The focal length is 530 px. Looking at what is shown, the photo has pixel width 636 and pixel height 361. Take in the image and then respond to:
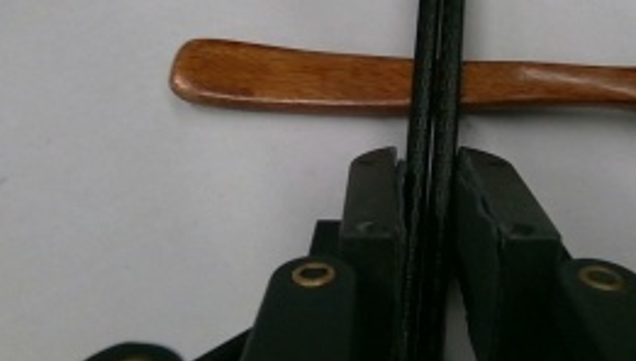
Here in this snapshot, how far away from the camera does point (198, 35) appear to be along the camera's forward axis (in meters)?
0.134

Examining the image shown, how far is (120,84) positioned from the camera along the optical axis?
13.2 centimetres

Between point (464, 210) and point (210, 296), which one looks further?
point (210, 296)

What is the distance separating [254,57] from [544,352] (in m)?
0.087

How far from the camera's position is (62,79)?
13.5cm

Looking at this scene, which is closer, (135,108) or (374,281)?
(374,281)

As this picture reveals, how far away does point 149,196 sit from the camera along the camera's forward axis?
0.398 feet

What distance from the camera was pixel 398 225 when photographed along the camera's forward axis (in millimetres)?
73

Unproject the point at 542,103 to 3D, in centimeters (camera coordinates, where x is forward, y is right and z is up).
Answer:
(10.9, 4.8, 1.6)

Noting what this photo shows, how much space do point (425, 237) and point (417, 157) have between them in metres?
0.015

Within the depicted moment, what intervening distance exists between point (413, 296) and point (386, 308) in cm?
1.7

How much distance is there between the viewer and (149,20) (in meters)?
0.138

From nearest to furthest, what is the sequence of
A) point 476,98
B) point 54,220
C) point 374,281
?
point 374,281
point 476,98
point 54,220

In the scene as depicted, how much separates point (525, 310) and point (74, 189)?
0.328 ft

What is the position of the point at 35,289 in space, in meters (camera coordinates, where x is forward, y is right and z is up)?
(0.118, -0.058, -0.022)

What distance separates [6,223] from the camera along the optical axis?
0.406 ft

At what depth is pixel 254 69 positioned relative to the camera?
0.398 ft

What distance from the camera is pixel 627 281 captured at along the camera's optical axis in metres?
0.061

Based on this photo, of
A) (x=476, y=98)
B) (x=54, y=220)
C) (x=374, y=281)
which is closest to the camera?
(x=374, y=281)

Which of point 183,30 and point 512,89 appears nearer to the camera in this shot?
point 512,89

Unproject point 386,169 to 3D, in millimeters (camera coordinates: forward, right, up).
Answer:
(89, 12, 2)

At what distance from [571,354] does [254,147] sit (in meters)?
0.081
